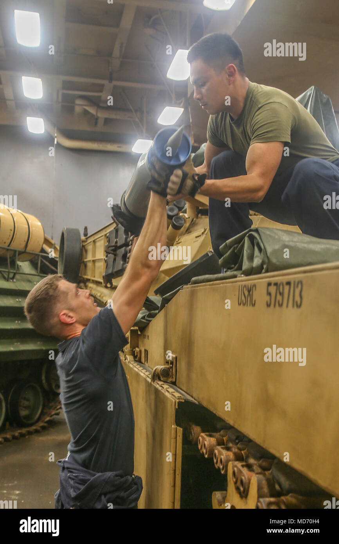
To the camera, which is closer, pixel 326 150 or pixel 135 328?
pixel 326 150

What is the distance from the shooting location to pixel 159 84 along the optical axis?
10508 millimetres

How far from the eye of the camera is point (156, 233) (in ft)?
6.25

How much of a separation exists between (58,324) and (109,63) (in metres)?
9.19

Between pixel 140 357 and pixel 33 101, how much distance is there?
10735mm

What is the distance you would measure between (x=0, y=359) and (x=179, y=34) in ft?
20.6

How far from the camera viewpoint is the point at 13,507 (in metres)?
4.13

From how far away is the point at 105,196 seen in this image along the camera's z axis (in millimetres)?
13344

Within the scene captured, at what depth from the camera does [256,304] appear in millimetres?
1343

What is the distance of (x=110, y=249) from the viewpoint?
5.81 metres

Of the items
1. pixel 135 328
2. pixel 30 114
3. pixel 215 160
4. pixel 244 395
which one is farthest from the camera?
pixel 30 114

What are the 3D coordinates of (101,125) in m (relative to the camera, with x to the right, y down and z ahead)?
(-1.91, -4.13, 12.61)

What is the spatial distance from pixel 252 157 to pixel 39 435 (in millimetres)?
5921

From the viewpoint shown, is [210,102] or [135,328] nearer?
[210,102]

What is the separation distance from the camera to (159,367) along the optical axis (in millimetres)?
2346

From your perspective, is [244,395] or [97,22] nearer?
[244,395]

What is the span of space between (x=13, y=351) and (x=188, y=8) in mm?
6127

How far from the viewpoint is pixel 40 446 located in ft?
19.9

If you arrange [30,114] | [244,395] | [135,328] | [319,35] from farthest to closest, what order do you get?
[30,114] > [319,35] > [135,328] > [244,395]

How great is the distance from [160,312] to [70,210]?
11.1 meters

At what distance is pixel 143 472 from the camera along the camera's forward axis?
8.83 ft

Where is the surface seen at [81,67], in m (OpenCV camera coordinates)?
(-2.08, -4.83, 10.54)

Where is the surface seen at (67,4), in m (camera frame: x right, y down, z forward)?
(-1.94, -5.07, 8.48)
